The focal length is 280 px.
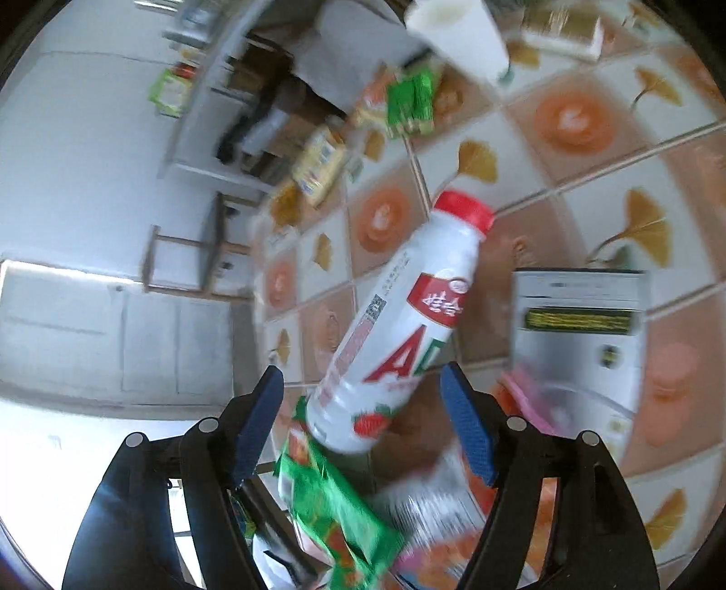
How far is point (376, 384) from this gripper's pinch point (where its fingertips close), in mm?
45

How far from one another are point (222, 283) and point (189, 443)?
50.63 inches

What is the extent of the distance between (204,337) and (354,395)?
185.3 centimetres

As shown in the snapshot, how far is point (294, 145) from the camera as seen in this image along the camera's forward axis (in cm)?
110.7

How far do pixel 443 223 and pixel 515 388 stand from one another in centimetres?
10.3

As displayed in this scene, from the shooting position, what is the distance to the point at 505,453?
65 mm

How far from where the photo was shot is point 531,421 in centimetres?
11.3

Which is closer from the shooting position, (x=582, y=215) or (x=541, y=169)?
(x=582, y=215)

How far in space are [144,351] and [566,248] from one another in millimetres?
1986

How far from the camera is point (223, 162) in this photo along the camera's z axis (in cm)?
110.5

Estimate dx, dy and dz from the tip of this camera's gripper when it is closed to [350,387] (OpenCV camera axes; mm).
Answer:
(-7, 20, 46)

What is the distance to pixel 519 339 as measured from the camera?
5.03 inches

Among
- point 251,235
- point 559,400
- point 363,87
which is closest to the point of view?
point 559,400

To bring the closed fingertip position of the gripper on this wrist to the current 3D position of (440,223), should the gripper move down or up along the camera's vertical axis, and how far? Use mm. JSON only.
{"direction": "up", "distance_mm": 82}

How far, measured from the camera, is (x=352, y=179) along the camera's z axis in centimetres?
30.4

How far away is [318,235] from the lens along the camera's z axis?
0.337 metres

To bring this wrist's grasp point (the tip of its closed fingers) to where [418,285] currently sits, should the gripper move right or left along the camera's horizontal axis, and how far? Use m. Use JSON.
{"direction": "right", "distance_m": 0.032}

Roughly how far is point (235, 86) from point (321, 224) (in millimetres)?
1584

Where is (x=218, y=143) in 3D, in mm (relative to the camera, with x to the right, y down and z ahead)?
(-664, -736, 1041)

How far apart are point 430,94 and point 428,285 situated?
0.192 metres

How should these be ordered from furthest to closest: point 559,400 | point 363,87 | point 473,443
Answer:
1. point 363,87
2. point 559,400
3. point 473,443

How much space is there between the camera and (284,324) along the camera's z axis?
14.53 inches

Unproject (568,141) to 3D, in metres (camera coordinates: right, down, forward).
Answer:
(0.151, -0.115, 0.134)

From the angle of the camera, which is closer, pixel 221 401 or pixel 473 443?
pixel 473 443

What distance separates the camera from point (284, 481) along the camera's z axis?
0.272 m

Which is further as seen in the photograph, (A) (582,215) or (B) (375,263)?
(B) (375,263)

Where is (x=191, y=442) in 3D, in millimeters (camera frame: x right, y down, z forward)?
(-49, 41, 62)
